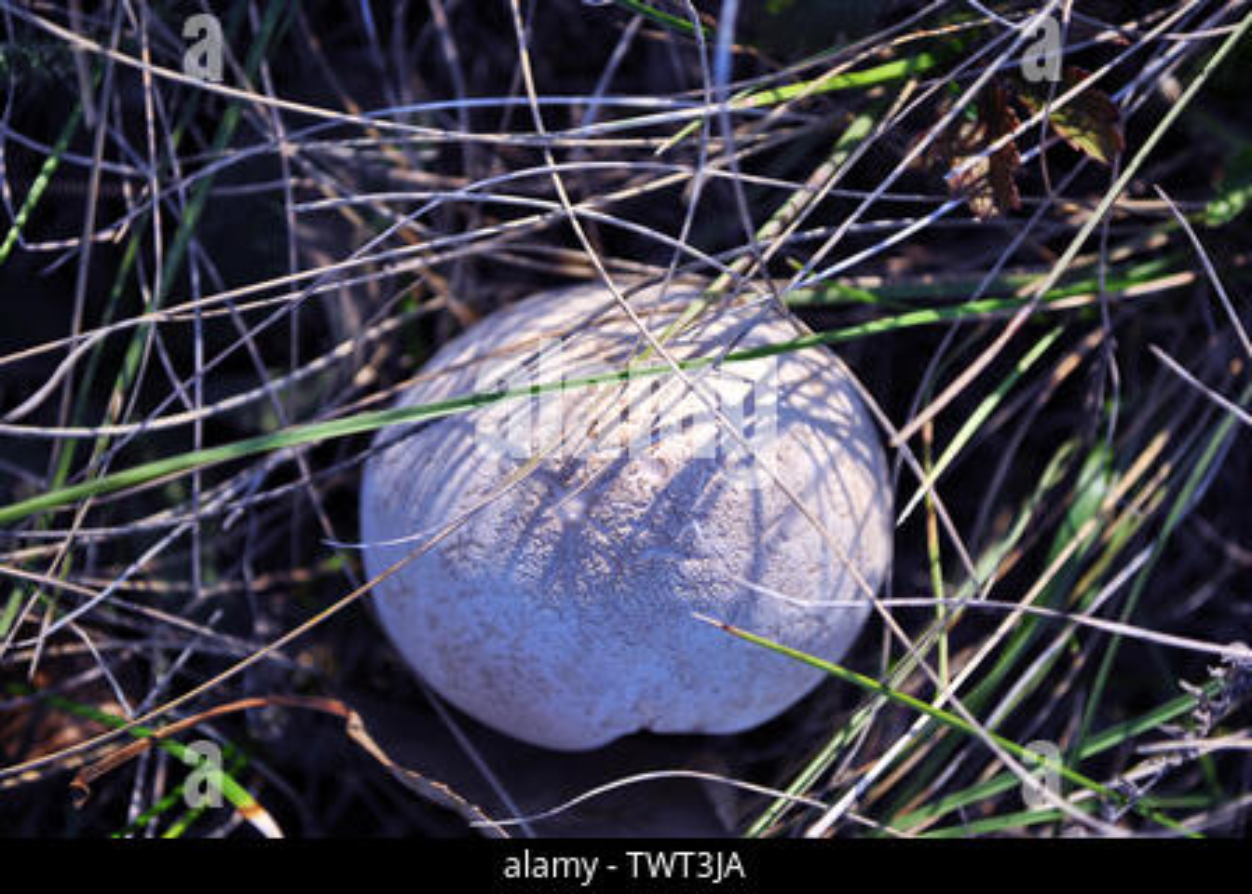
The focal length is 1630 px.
- Edge to edge, how wide is the white mushroom cap near (624, 523)?
- The true width of the white mushroom cap near (624, 523) is 0.089 meters.
- How far is the brown dry leaf near (979, 169) away from the white mushroom cap near (624, 523)?
- Taking depth into account, the brown dry leaf near (979, 169) and the white mushroom cap near (624, 523) are 0.090 meters apart.
- Tell me the width of the brown dry leaf near (979, 169) in the real world.
- To grasp the brown dry leaf near (979, 169), the gripper must open about 0.015 meters.
